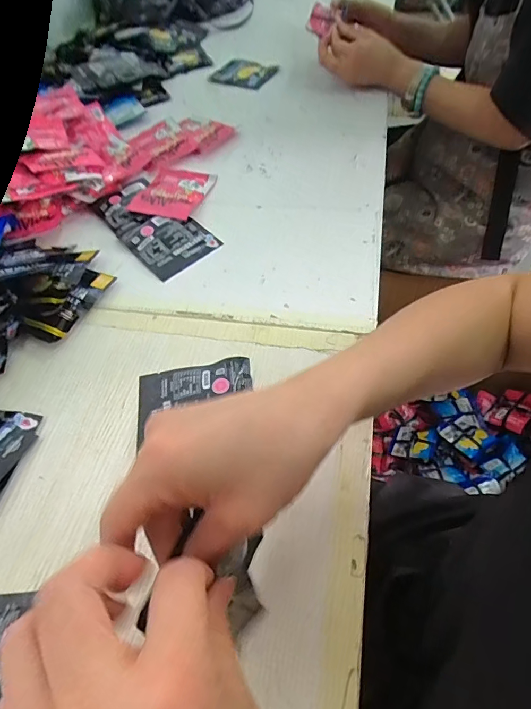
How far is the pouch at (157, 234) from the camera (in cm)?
52.6
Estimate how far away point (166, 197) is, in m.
0.556
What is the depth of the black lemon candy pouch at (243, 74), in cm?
77.9
